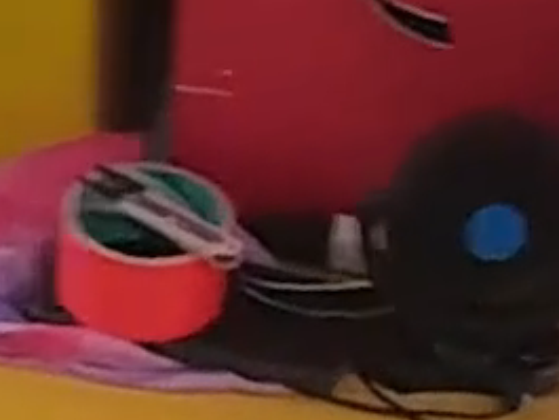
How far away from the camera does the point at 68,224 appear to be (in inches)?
26.21

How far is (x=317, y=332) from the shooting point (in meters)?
0.676

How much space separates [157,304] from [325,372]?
0.093 m

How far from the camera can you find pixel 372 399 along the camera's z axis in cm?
66.1

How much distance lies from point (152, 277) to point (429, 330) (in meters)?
0.144

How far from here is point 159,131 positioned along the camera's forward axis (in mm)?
760

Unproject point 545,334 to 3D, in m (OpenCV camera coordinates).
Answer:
(0.140, 0.066, 0.700)

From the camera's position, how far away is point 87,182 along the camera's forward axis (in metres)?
0.697

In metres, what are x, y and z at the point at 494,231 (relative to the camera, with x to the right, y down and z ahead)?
(0.102, 0.010, 0.627)

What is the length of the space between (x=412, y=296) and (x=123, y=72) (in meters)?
0.214

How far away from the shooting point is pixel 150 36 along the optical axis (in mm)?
743

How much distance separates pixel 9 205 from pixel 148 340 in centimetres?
11.4

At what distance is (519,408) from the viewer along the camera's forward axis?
25.62 inches

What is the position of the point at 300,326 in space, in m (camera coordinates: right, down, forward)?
(0.011, 0.059, 0.681)

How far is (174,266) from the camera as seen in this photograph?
64.5cm

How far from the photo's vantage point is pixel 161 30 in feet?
2.427
